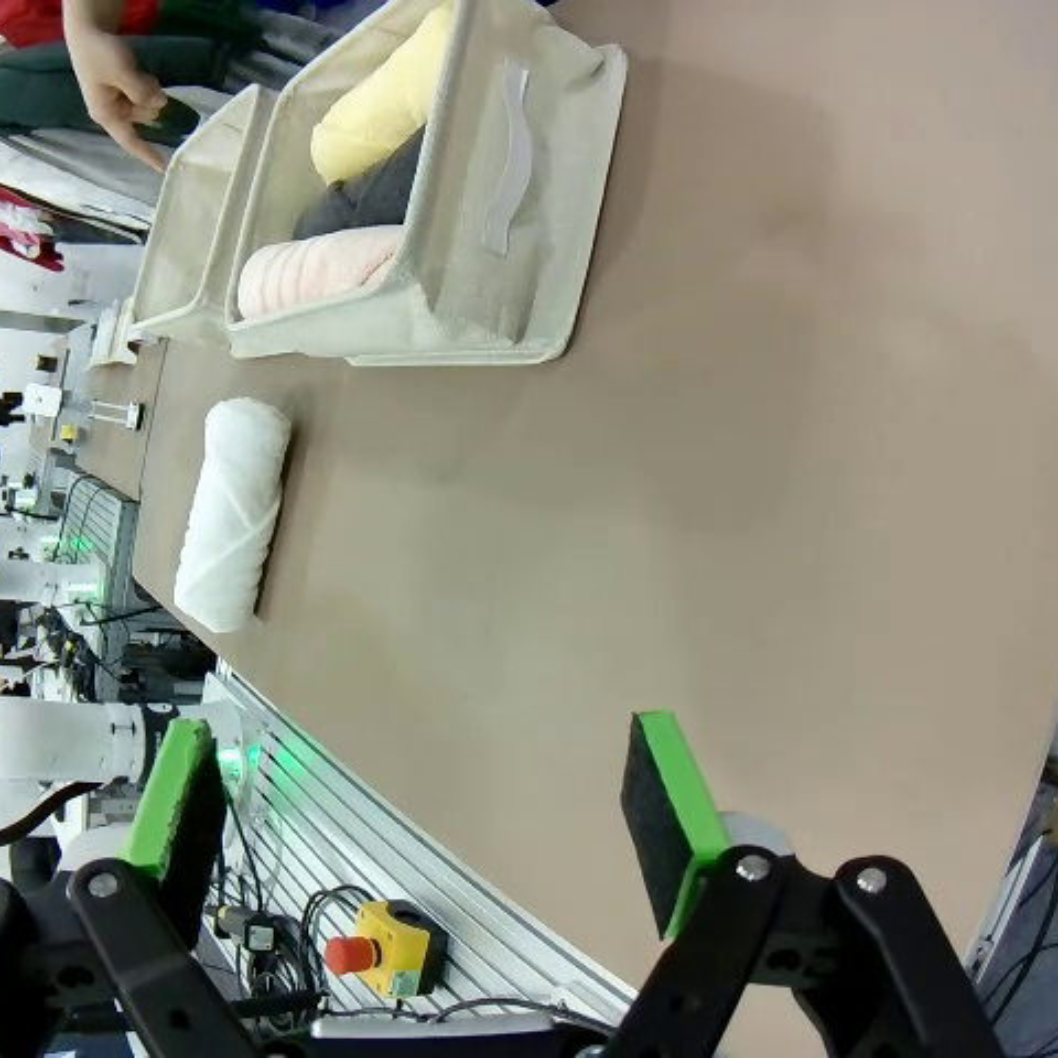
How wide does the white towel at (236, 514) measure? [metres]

~0.085 metres.

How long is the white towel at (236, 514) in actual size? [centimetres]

~22.2 centimetres.

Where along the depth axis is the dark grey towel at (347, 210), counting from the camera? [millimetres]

~535 millimetres.

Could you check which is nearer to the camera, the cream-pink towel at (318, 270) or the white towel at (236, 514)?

The cream-pink towel.

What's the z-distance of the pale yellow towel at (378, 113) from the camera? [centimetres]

~49.1 centimetres.

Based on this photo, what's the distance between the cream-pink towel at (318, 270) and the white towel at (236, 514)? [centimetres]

~28.1 centimetres.

